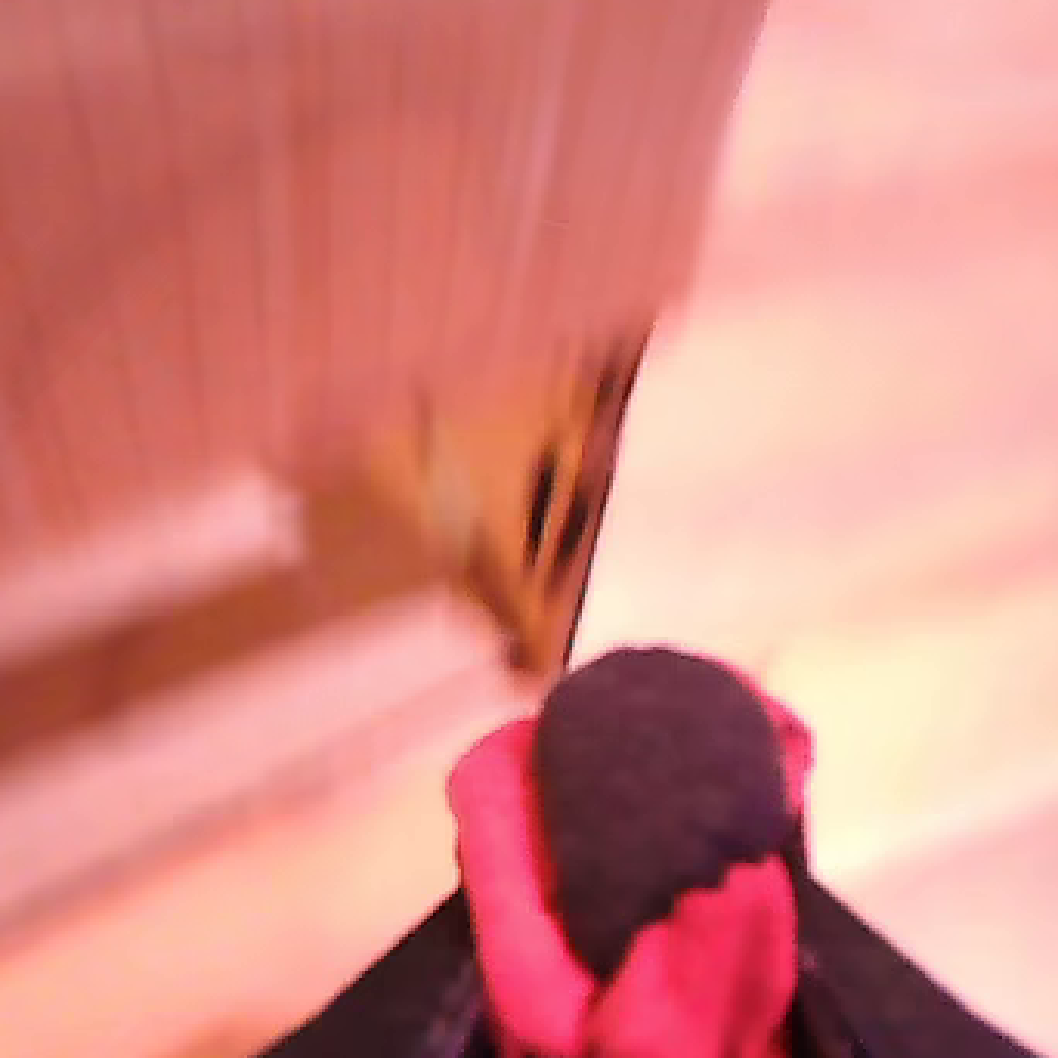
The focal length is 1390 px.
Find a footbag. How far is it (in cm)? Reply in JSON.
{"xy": [648, 907], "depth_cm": 9.6}
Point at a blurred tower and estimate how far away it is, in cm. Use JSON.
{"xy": [134, 447], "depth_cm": 15.1}
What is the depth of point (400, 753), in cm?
26.6
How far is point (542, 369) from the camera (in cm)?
18.4
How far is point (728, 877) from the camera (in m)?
0.098
